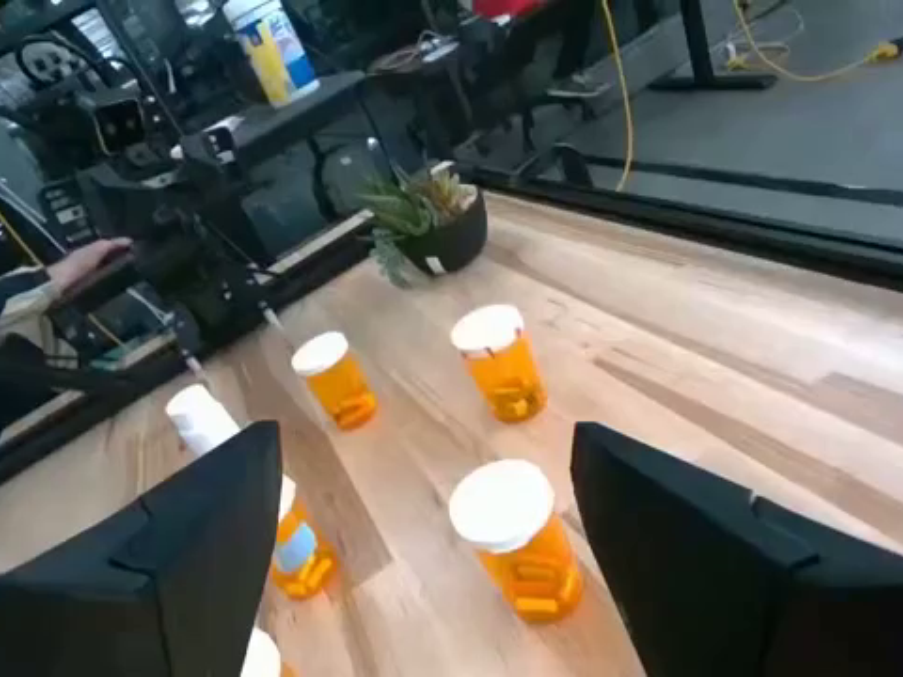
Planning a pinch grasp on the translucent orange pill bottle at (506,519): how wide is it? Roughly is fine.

4 cm

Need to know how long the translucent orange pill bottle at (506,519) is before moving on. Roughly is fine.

8 cm

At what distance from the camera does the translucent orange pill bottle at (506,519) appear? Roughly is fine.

25 cm

